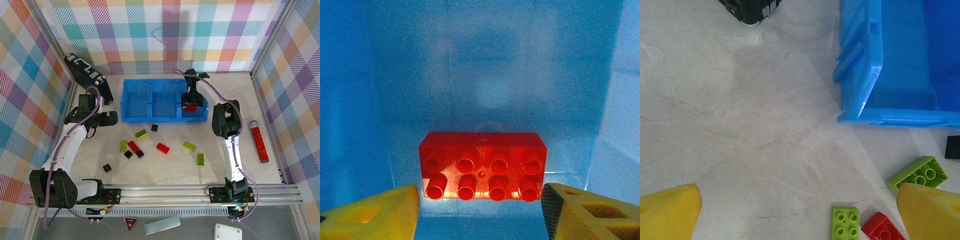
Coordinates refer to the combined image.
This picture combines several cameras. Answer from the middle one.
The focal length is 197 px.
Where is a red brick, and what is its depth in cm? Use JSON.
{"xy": [482, 166], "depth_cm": 10.2}
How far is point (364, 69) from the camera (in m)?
0.101
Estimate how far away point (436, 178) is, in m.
0.101
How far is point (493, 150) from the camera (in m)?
0.100
